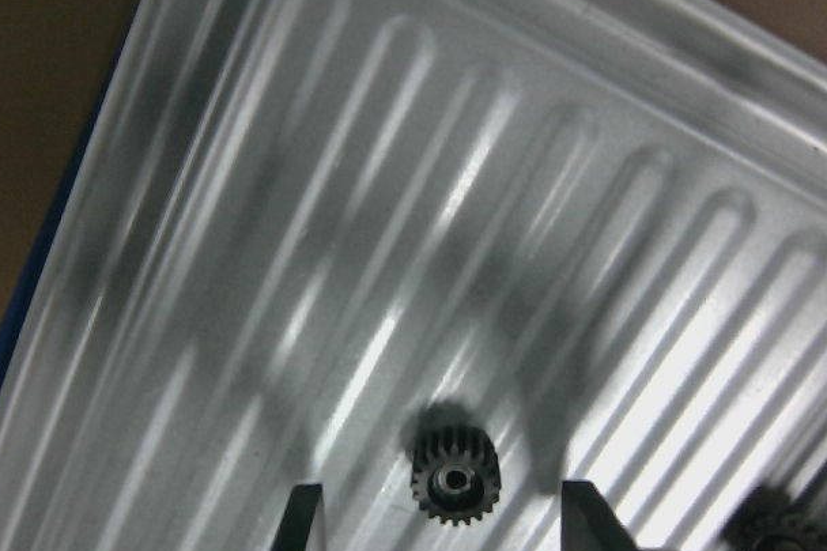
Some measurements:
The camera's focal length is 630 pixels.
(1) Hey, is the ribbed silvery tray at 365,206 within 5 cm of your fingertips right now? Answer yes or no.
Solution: No.
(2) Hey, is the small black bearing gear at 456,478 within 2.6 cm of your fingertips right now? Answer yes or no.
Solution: Yes.
